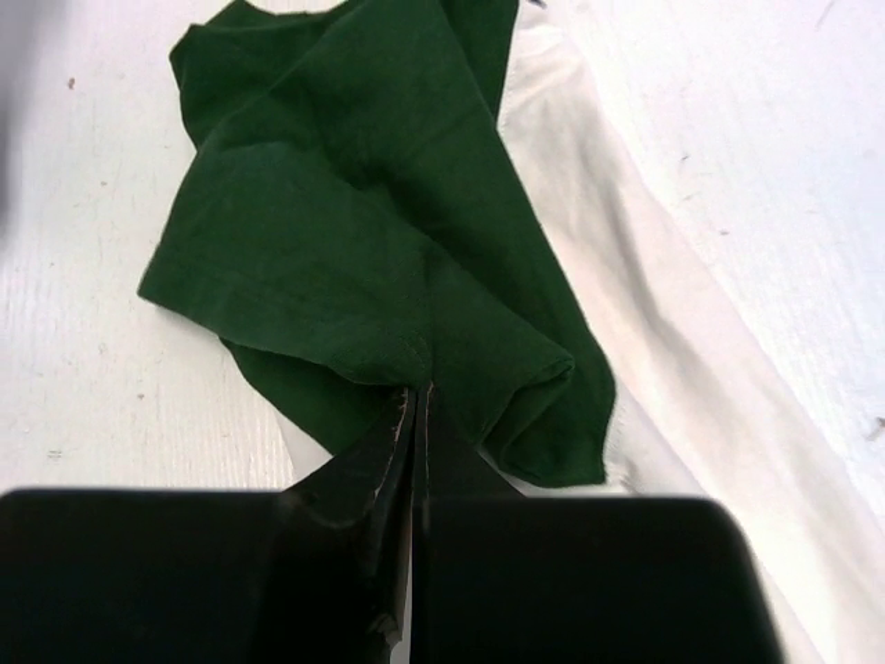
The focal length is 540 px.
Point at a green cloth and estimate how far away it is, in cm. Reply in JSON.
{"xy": [354, 238], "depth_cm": 19.9}
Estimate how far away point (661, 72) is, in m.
0.24
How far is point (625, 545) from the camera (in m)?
0.03
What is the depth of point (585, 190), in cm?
22.7
